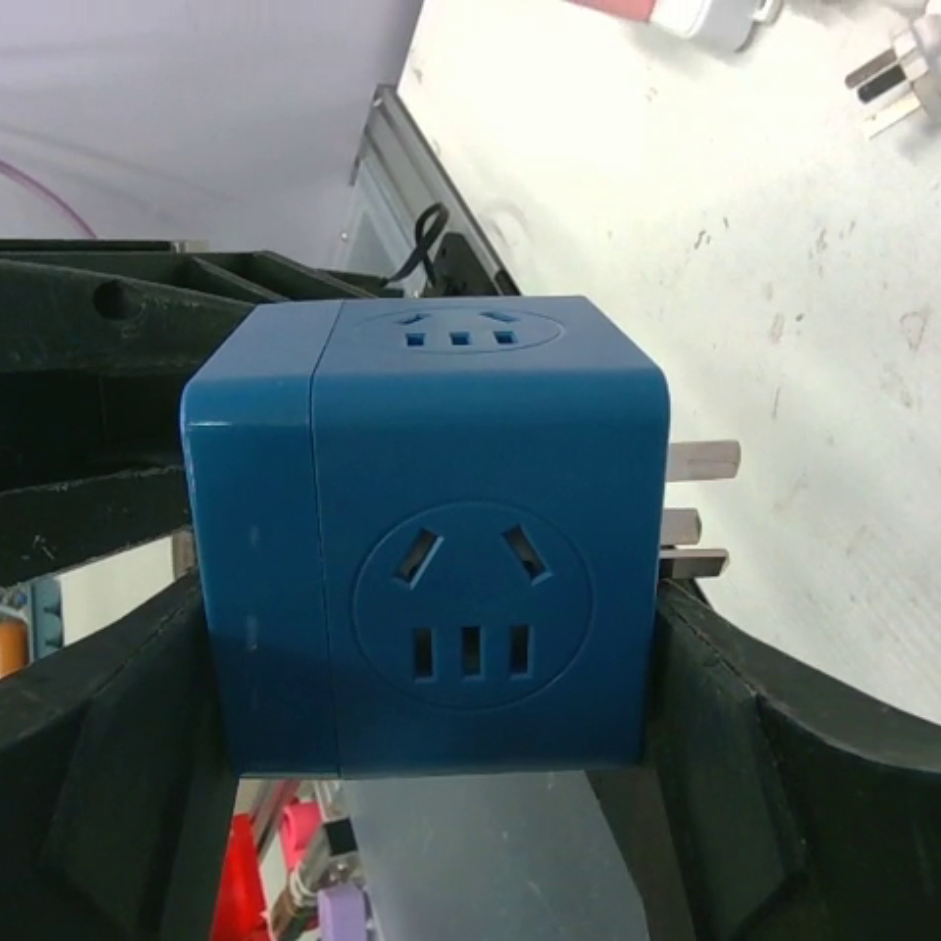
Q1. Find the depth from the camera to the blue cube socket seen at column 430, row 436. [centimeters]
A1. 10.2 cm

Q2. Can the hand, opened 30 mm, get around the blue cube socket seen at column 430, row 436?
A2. nope

